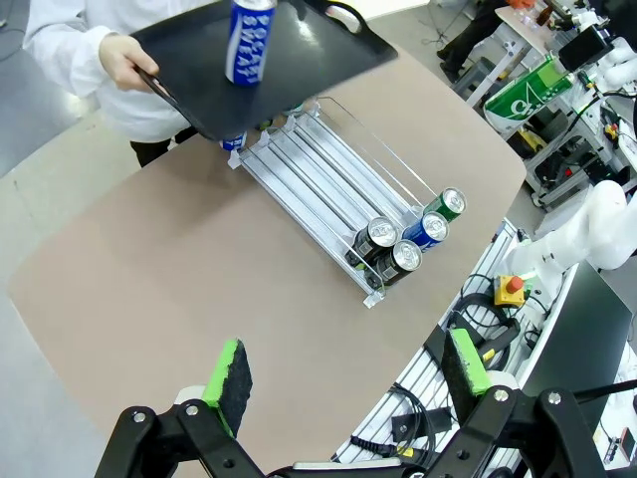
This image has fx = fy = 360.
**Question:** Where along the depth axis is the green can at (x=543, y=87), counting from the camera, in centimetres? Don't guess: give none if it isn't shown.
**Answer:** 33.1 centimeters

